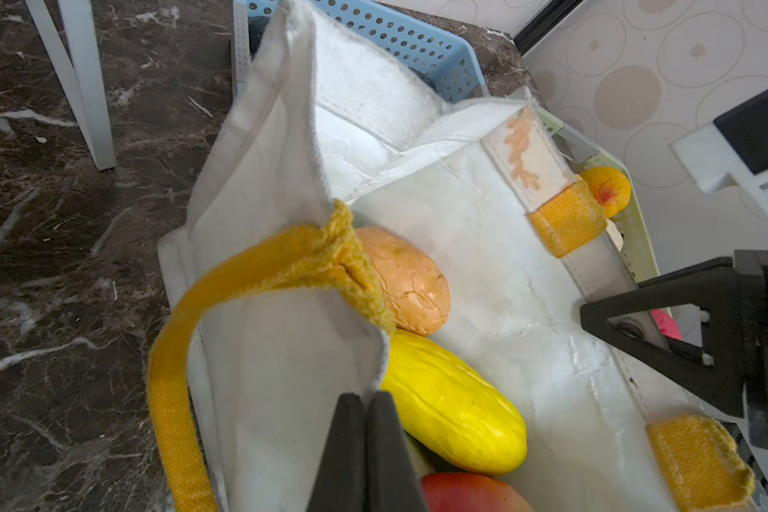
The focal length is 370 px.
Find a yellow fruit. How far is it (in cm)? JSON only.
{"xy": [453, 410], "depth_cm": 22.5}
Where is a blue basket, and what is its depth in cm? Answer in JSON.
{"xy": [435, 53], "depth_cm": 47.4}
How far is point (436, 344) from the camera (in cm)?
25.3
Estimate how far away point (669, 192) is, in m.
0.63
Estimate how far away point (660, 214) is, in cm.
64.4
